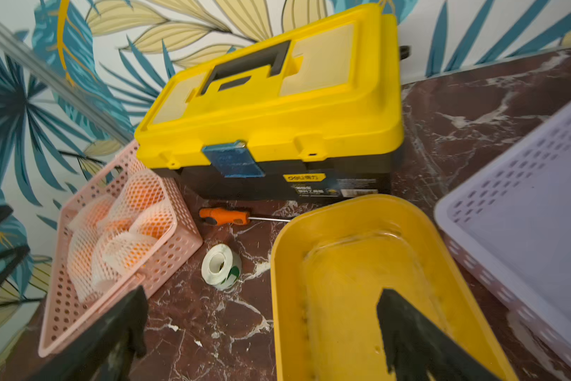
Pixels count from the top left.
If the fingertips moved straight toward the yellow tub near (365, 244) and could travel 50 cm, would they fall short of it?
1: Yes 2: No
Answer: 2
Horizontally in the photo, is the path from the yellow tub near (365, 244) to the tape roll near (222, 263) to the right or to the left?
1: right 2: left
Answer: 2
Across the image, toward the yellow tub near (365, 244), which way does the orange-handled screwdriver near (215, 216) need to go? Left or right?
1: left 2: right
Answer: 2
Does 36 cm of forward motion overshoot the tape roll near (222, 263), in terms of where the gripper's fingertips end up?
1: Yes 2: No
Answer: 1
